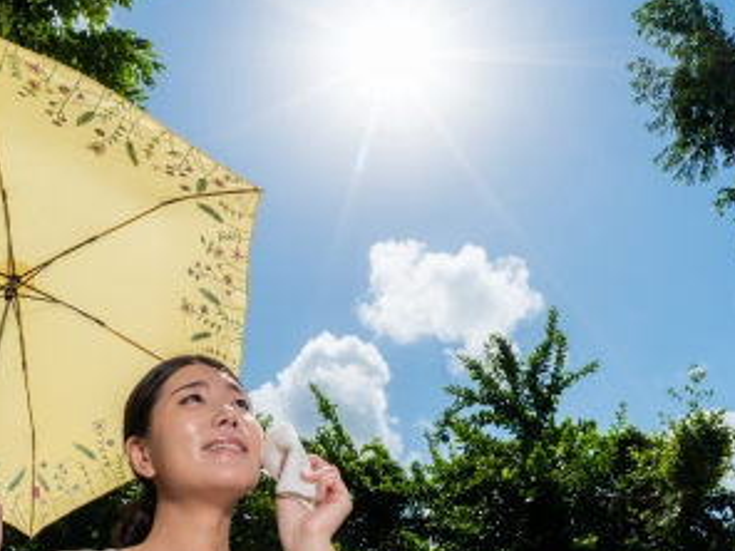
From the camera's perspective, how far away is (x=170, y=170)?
2431mm

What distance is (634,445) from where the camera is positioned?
1548 centimetres

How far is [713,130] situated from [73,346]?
77.6 feet

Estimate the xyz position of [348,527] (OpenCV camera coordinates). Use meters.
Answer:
(-0.27, 3.64, 16.33)

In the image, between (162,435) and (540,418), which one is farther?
(540,418)

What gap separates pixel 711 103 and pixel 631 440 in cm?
1103

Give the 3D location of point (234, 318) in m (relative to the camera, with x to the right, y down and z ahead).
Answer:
(-0.29, 0.09, 2.44)

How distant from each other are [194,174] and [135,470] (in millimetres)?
660

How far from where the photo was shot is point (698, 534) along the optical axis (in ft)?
45.1

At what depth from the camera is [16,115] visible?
236cm

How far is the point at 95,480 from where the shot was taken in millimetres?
2406

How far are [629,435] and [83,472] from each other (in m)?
14.0

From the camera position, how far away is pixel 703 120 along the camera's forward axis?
2471 centimetres

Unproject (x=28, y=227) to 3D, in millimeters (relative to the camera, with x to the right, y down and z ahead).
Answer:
(-728, -105, 2416)

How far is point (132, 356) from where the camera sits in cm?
242

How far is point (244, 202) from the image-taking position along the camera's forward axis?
251 cm

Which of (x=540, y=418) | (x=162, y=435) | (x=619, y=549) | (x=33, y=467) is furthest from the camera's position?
(x=540, y=418)

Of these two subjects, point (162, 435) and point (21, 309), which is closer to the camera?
point (162, 435)

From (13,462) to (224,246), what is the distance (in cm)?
65

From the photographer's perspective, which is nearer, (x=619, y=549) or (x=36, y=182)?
(x=36, y=182)

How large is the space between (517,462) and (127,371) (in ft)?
40.0

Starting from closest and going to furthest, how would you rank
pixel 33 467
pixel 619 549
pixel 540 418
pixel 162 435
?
pixel 162 435 < pixel 33 467 < pixel 619 549 < pixel 540 418

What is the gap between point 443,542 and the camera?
14.1 m
